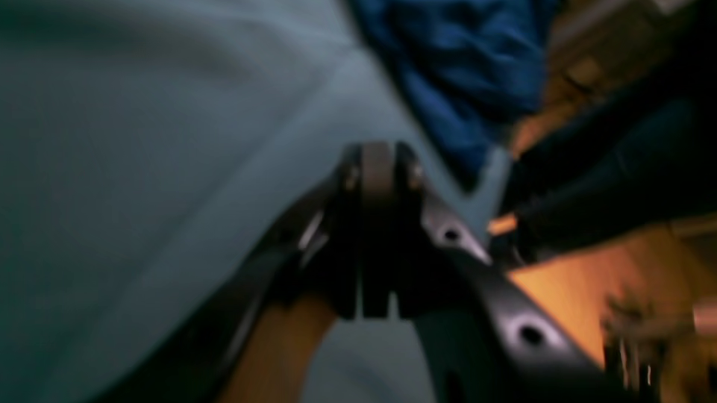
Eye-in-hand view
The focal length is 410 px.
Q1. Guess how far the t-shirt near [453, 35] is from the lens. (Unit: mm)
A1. 315 millimetres

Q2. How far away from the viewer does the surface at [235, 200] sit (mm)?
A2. 205 millimetres

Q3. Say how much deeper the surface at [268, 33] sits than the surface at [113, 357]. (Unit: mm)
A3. 94 millimetres

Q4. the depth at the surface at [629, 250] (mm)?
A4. 2269 millimetres

